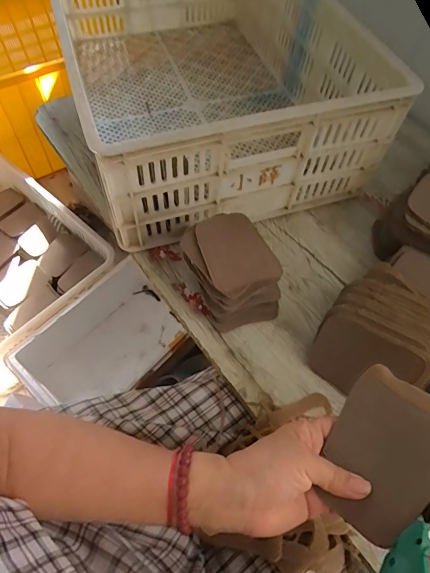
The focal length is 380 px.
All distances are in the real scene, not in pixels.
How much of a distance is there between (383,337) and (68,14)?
90.7 centimetres

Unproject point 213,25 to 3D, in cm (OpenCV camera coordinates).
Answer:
(-0.4, -64.6, 92.7)

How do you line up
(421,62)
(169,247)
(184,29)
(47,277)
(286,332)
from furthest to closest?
(47,277), (184,29), (421,62), (169,247), (286,332)

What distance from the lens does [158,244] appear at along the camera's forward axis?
21.76 inches

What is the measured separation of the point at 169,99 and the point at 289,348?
0.55 metres

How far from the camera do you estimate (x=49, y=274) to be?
3.437 ft

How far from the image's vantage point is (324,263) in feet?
1.83

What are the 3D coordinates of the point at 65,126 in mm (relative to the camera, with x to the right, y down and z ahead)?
(-279, -298, 696)

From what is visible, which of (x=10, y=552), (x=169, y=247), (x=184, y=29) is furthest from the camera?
(x=184, y=29)

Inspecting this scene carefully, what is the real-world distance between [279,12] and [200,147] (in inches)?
19.40

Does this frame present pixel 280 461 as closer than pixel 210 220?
Yes

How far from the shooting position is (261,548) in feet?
1.25

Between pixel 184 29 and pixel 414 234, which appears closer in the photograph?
pixel 414 234

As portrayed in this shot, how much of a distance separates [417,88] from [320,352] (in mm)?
351

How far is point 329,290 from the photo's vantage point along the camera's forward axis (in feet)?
1.75

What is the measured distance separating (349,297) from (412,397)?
0.491 ft

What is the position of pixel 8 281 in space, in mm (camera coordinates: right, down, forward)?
(-577, -13, 1049)

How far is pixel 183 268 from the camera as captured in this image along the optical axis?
53.6 cm

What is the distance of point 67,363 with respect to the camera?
101.0cm

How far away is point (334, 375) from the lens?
45.2 centimetres

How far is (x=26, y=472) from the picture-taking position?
0.29 m

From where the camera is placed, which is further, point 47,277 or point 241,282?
point 47,277

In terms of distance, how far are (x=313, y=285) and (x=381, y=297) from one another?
0.11 m
